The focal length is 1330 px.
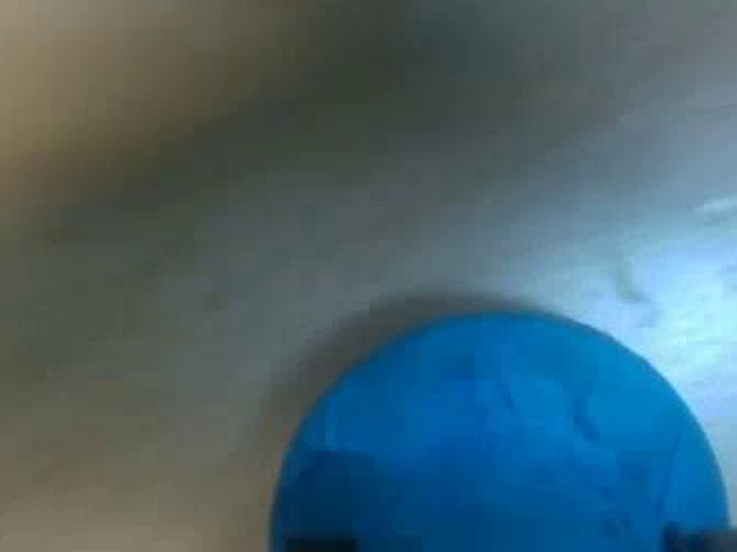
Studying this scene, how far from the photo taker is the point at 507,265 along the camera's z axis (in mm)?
159

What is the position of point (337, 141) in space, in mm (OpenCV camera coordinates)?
(-4, -16, 158)

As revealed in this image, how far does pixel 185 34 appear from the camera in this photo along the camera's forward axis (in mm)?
158

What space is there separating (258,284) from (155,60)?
2.8cm

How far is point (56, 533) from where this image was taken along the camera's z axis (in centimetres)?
15.9

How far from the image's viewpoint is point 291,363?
0.520ft

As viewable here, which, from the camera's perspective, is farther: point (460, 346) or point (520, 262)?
point (520, 262)

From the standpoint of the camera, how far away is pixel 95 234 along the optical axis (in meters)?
0.16

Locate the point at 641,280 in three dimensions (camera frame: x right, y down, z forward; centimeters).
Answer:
(3.3, 0.0, 15.9)

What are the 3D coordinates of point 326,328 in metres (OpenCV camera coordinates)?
(-0.005, 0.006, 0.159)

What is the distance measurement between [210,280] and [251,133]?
18 mm

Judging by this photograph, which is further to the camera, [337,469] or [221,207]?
[221,207]

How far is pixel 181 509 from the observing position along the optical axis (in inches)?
6.25

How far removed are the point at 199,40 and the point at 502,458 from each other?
6.7 cm

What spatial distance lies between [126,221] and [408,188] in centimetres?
3.3

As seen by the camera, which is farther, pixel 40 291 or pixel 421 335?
pixel 40 291

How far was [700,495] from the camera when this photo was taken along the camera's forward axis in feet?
0.43

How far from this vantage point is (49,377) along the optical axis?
0.16 meters

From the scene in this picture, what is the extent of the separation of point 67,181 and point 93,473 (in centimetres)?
3.4

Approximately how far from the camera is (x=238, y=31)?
0.16 meters
